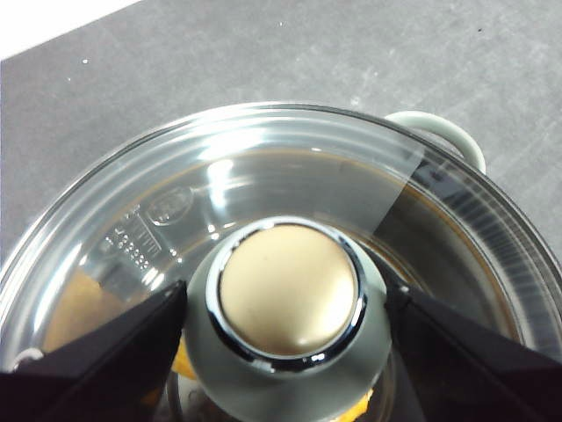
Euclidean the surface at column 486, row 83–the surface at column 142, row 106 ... 35.1 cm
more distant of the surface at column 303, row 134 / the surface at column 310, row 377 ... the surface at column 303, row 134
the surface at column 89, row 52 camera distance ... 43.4 cm
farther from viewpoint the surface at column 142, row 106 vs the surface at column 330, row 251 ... the surface at column 142, row 106
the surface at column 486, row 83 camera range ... 41.6 cm
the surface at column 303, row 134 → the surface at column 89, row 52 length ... 33.6 cm
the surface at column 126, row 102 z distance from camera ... 39.9 cm
